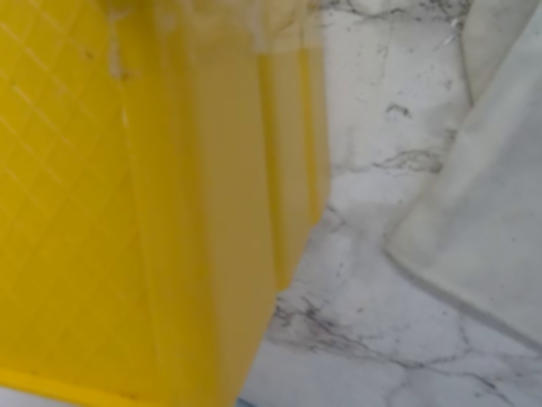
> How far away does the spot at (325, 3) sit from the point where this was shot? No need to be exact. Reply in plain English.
Seen from the camera, the spot at (325, 3) lies at a depth of 11 in.
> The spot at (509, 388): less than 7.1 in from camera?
No.
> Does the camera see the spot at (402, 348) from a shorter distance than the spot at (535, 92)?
No.
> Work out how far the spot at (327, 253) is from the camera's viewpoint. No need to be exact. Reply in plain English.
The spot at (327, 253) sits 13 in from the camera.
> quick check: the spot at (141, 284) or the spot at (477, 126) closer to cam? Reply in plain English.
In the depth comparison of the spot at (141, 284) and the spot at (477, 126), the closer one is the spot at (141, 284).
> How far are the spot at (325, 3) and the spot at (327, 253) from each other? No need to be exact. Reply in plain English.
The actual distance between the spot at (325, 3) and the spot at (327, 253) is close to 6 in.
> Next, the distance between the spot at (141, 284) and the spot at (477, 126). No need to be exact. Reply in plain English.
As the crow flies, the spot at (141, 284) to the spot at (477, 126) is 9 in.
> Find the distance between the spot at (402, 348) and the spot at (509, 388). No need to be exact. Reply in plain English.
Measured in 3D, the distance from the spot at (402, 348) to the spot at (509, 388) is 2 in.
